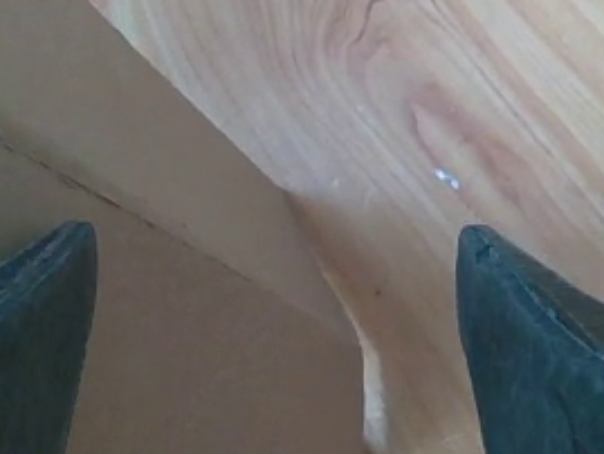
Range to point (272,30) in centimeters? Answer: 31
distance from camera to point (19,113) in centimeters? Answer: 15
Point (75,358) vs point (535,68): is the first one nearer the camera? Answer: yep
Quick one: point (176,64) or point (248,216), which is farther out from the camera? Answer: point (176,64)
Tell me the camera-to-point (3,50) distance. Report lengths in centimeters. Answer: 15
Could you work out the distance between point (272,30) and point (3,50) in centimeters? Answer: 17
